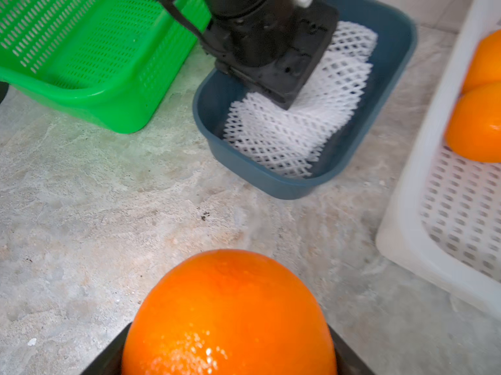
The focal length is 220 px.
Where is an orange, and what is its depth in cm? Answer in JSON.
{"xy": [229, 327], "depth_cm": 6.1}
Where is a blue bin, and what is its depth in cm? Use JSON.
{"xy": [221, 90], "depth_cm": 25.2}
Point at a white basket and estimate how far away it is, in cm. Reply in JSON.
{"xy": [462, 230], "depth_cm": 22.2}
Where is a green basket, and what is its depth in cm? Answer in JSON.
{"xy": [93, 56], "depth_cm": 37.1}
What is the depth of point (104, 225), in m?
0.271
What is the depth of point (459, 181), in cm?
23.6
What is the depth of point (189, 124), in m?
0.307
